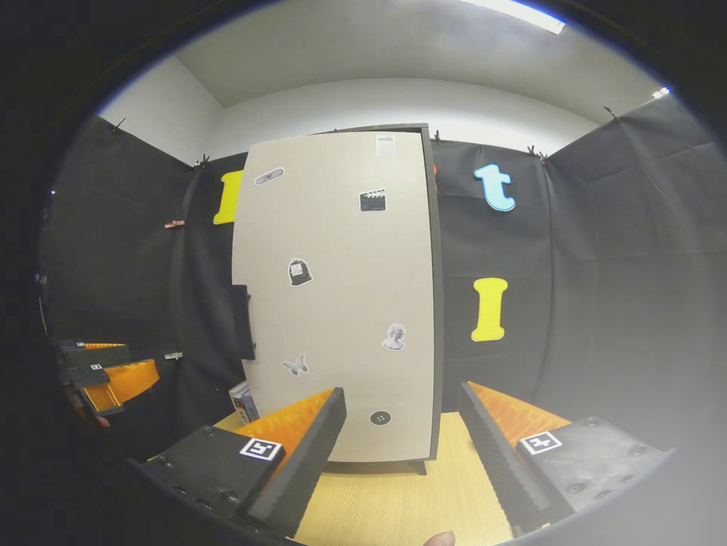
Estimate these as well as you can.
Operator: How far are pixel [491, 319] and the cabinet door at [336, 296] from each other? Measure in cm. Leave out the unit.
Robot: 81.8
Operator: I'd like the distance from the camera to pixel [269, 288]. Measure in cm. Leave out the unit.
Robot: 36.8
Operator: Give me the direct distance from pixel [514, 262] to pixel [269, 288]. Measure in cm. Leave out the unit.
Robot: 97.2
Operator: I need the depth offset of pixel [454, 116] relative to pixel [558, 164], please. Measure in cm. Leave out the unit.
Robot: 28.1
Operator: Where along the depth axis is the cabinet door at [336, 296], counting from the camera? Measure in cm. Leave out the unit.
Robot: 37.0
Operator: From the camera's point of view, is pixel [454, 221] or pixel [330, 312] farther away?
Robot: pixel [454, 221]
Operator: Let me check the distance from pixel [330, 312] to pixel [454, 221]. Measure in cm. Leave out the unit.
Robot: 79.1
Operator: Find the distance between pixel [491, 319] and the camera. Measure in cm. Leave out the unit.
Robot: 91.4
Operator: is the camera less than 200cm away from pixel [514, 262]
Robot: yes
